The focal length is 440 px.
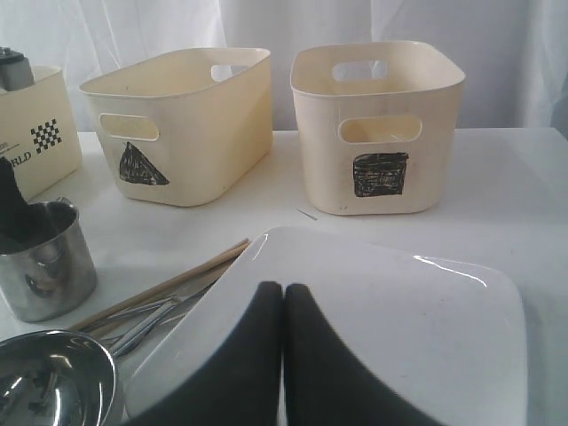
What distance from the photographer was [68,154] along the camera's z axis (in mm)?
628

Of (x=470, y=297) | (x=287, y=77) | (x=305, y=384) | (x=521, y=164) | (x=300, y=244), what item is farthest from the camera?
(x=287, y=77)

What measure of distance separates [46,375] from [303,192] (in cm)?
33.9

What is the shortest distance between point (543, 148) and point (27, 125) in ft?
2.141

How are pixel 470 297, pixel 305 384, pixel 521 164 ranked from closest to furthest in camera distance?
pixel 305 384 < pixel 470 297 < pixel 521 164

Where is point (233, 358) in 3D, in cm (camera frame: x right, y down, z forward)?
(-0.9, 2.9, 7.8)

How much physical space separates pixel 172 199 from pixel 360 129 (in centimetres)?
24.6

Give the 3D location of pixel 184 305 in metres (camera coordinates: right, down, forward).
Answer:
(-0.083, 0.093, 0.370)

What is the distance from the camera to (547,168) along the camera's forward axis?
1.714 ft

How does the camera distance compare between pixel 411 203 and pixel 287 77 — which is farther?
pixel 287 77

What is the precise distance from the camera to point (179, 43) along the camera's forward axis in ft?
2.246

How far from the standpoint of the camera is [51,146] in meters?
0.593

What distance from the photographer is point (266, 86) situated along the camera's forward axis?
582 mm

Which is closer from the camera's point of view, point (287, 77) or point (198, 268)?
point (198, 268)

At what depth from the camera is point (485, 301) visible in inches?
13.14

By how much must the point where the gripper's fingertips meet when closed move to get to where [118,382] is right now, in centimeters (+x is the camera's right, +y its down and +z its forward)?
(-9.0, 7.2, 12.4)

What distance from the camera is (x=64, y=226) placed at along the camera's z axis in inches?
15.15

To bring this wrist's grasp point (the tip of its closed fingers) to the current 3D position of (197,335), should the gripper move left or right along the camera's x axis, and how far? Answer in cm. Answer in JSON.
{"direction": "left", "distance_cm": 6.3}

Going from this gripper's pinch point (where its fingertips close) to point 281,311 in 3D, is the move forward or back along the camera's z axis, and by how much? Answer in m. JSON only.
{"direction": "back", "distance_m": 0.022}

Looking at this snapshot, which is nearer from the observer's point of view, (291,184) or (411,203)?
(411,203)

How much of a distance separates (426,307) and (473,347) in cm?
4.5

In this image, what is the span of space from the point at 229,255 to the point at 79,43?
1.653ft

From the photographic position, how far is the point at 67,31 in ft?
2.311

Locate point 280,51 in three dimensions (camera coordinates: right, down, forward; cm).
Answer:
(-0.4, -21.9, 66.5)

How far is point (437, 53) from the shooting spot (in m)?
0.494

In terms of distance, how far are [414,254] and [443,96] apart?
0.139 meters

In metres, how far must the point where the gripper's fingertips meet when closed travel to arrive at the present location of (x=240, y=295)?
0.252
